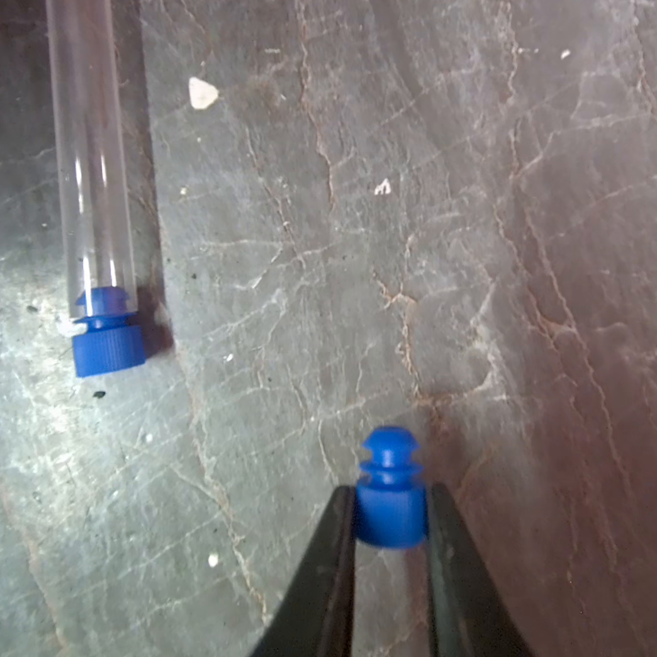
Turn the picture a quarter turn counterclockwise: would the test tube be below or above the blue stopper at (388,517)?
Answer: Below
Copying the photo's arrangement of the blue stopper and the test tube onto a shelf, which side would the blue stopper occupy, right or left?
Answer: Right
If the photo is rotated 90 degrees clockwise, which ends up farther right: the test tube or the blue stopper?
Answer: The test tube
